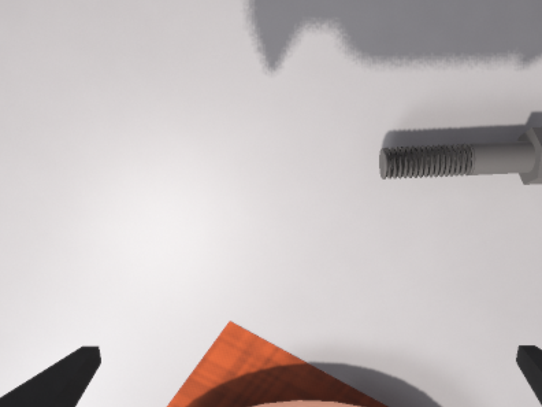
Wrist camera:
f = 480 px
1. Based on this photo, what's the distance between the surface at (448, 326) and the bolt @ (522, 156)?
11.2 cm
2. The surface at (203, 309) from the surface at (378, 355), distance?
11.0 cm
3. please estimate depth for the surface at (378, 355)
28.4 cm
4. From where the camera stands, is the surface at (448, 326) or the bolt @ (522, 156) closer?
the bolt @ (522, 156)
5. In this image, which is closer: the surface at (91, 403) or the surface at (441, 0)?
the surface at (441, 0)
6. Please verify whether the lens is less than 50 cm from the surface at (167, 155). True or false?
true
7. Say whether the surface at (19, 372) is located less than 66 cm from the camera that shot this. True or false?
true
